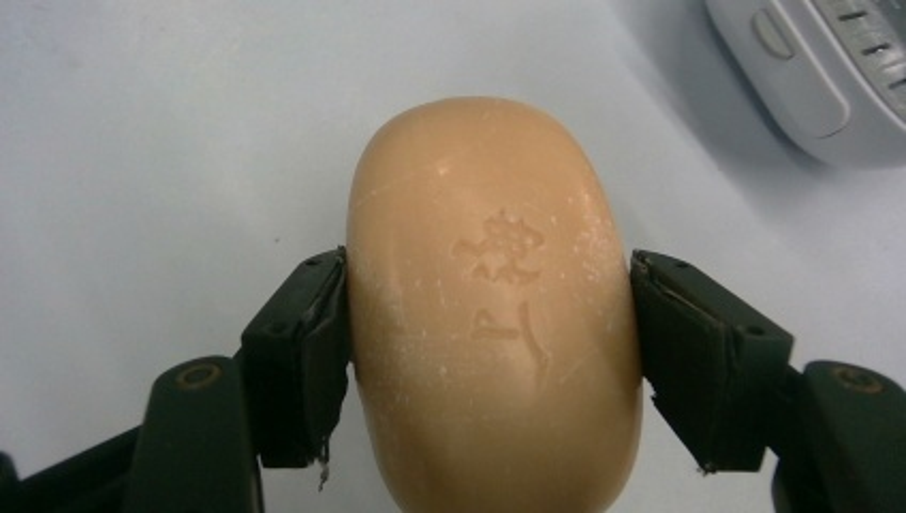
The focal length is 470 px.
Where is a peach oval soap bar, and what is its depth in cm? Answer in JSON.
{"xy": [494, 347], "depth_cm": 7.5}
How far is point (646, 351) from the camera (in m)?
0.088
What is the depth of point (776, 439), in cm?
6.8
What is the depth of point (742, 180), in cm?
20.0
